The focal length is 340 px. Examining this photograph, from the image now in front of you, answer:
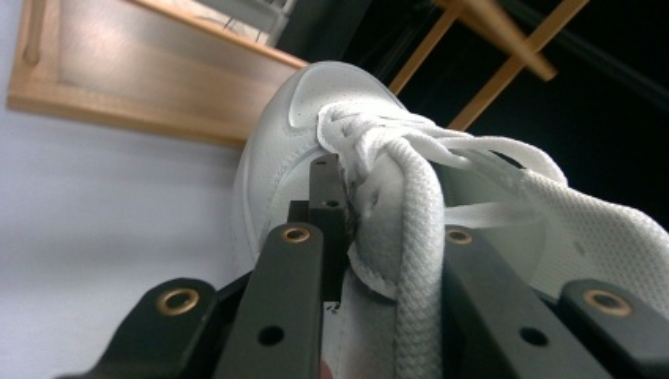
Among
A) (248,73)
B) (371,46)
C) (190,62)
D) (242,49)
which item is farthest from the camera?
(371,46)

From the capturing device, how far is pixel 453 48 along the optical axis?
1.387m

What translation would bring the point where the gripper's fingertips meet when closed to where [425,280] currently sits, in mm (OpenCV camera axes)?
(15, 24, -35)

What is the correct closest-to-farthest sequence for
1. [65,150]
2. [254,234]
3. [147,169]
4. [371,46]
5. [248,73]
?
[254,234], [65,150], [147,169], [248,73], [371,46]

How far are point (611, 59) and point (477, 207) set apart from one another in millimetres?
1292

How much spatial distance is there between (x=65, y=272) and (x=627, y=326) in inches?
7.12

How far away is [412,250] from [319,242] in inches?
0.82

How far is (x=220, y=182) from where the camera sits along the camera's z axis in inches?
9.18

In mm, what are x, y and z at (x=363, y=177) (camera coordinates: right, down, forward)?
(9, -4, 103)

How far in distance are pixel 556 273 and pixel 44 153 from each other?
0.227 metres

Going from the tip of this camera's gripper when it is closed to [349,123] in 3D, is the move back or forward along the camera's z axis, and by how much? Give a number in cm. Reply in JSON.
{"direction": "forward", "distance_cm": 4.4}

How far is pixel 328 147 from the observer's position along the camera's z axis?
0.149 meters

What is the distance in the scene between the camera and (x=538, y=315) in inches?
2.17

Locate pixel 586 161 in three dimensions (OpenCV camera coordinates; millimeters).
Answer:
(781, -87, 1055)

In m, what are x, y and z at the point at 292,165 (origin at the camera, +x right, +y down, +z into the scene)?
(-0.019, -0.011, 0.157)

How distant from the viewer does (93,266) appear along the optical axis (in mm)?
149

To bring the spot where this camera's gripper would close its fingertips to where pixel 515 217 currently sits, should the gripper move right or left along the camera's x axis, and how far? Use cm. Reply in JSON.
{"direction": "right", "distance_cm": 4.9}

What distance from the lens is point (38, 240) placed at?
5.67 inches

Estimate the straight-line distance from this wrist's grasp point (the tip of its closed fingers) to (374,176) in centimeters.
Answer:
1.1

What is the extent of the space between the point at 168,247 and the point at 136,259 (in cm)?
1.7

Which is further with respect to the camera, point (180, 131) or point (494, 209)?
point (180, 131)

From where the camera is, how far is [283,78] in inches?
16.88

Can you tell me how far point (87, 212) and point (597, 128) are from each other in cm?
129.5

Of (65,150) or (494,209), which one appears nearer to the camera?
(494,209)

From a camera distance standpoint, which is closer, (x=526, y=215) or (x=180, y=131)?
(x=526, y=215)

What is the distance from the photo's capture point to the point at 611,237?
0.082 m

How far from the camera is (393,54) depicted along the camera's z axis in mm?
1618
